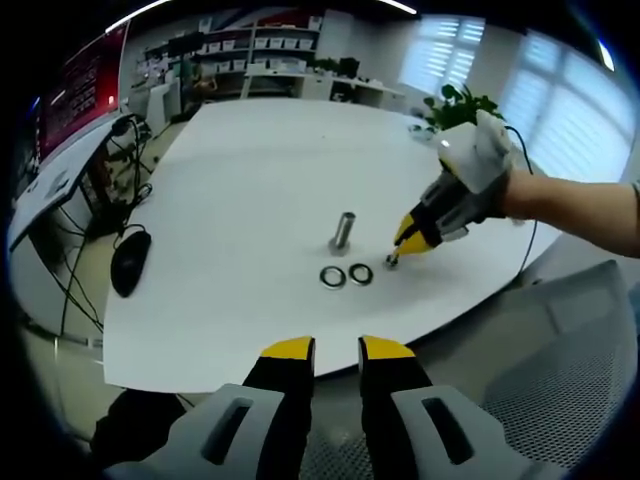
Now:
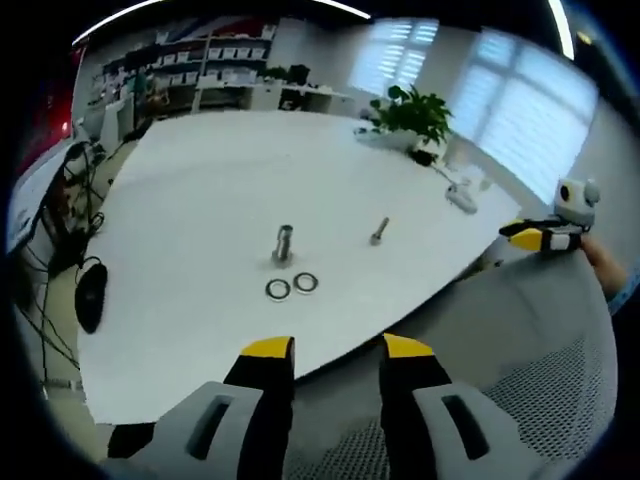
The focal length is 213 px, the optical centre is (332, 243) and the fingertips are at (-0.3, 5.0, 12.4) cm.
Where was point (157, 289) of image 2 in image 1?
[202, 264]
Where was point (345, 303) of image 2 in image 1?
[398, 299]
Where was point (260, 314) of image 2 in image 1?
[312, 301]
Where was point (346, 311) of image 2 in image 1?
[398, 308]
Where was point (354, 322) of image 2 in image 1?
[405, 320]
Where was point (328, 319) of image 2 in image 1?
[380, 314]
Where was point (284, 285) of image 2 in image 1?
[339, 274]
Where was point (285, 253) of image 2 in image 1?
[343, 241]
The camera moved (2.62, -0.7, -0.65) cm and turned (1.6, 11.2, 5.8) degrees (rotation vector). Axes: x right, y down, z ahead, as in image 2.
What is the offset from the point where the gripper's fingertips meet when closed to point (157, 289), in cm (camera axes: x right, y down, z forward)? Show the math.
In image 1: (202, 264)
Lens distortion: too large to triangulate
Depth by eye ≈ 22.3 cm
Right of the camera ≈ -25.1 cm
Down from the camera ≈ 6.6 cm
From the fingertips = (right, down, depth) - fingertips = (-25.1, 6.6, 22.3) - (-0.3, 5.0, 12.4) = (-24.8, 1.6, 9.9) cm
If I closed now, would that point be between the fingertips? no
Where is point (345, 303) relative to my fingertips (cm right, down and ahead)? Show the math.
In image 1: (398, 299)
Lens distortion: too large to triangulate
Depth by eye ≈ 29.8 cm
Right of the camera ≈ 1.9 cm
Down from the camera ≈ 8.7 cm
From the fingertips = (right, down, depth) - fingertips = (1.9, 8.7, 29.8) - (-0.3, 5.0, 12.4) = (2.2, 3.7, 17.4) cm
If I closed now, would that point be between the fingertips? no
